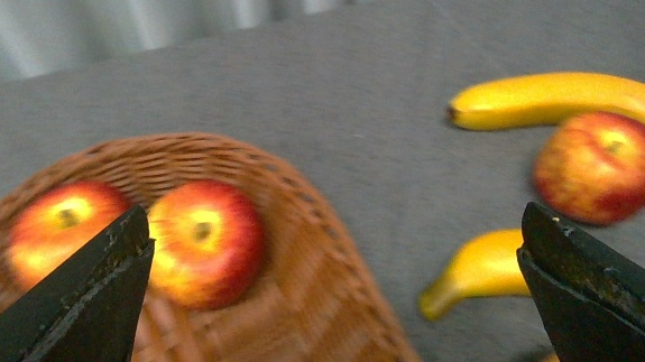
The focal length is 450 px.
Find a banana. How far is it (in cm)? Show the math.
Position in the image: (531, 99)
Opposite edges: (545, 73), (548, 124)
Apparent span = √((548 − 545)² + (124 − 73)²) = 51 px
Physical span ≈ 4.2 cm
Distance from the camera = focal length × physical span ÷ apparent span = 450 × 4.2 ÷ 51 = 37.1 cm
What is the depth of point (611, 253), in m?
0.081
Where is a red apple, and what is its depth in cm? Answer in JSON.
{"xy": [65, 216], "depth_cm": 25.2}
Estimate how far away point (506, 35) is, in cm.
48.1
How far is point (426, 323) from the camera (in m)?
0.270
